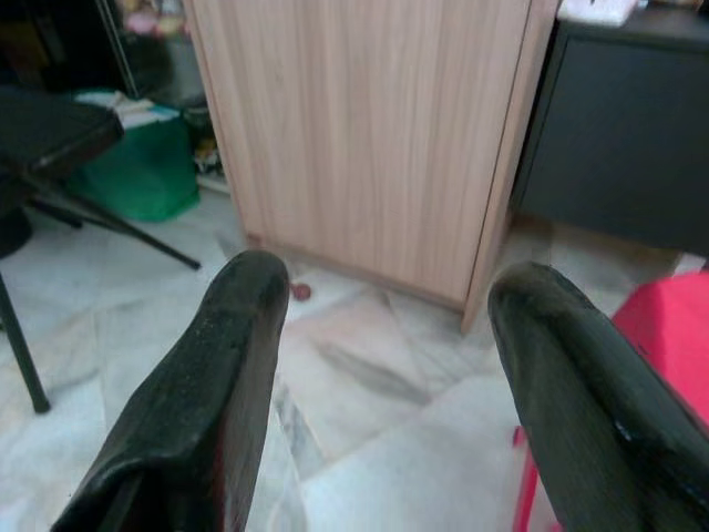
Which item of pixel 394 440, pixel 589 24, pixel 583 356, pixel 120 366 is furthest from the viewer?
pixel 120 366

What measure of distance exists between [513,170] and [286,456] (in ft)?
2.120

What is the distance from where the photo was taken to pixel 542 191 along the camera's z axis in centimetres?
86.3

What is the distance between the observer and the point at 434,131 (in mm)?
703

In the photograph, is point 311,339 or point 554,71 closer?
point 554,71

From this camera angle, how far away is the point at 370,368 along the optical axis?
90.4 cm

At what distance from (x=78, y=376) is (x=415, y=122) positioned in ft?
2.673

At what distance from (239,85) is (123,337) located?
0.583 m

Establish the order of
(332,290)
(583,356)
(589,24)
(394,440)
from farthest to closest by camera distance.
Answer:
1. (332,290)
2. (394,440)
3. (589,24)
4. (583,356)

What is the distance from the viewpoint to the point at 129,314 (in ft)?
3.336

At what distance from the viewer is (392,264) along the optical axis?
931mm

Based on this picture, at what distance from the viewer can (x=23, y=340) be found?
2.561 ft

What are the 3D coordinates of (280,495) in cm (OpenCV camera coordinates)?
(-12.7, 37.6, 72.4)

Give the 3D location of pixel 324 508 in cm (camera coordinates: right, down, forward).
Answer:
(-5.6, 38.8, 71.0)

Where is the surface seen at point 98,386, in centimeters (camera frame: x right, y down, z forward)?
(-51.4, 24.2, 87.8)

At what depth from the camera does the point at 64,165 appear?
2.633 ft

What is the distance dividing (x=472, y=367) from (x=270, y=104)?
0.637 m

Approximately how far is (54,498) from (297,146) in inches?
28.49

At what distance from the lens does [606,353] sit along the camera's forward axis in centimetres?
6.7

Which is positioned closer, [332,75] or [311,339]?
[332,75]

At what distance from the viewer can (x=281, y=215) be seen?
99.4 cm

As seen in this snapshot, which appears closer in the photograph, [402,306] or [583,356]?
[583,356]

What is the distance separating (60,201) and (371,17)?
0.626m
